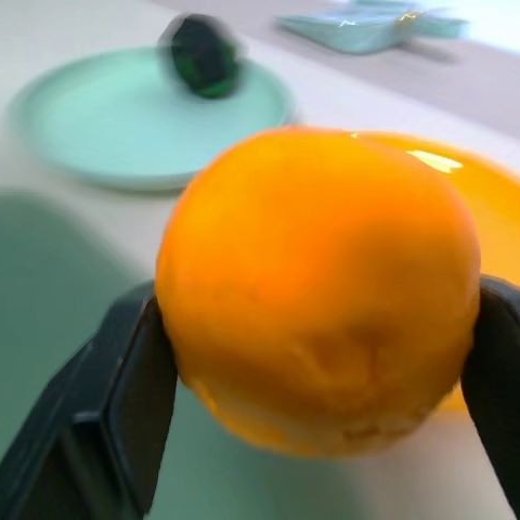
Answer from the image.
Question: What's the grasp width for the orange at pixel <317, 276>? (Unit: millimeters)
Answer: 58mm, roughly.

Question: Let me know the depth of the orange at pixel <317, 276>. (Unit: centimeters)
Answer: Estimated at 6.6cm.

